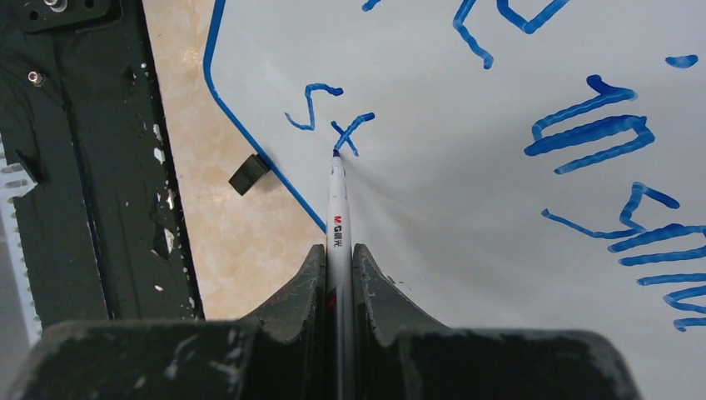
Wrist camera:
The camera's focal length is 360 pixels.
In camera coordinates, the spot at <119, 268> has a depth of 25.9 cm.
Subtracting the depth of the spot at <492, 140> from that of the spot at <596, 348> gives -9.3 cm.
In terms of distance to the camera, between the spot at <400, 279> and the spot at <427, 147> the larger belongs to the spot at <400, 279>.
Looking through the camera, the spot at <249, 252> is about 25.5 cm away.
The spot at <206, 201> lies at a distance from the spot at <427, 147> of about 17.5 cm.
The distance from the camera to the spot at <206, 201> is 25.6 cm.
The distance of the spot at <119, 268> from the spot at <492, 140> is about 26.5 cm.
